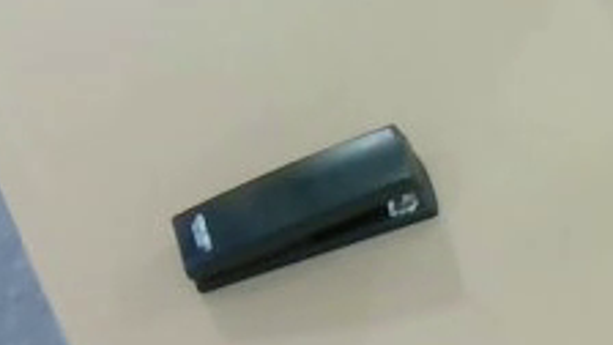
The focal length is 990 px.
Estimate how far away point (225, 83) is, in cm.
49.8
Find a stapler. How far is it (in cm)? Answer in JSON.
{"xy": [307, 212], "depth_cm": 43.0}
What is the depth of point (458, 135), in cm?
48.4
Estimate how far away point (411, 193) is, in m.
0.450
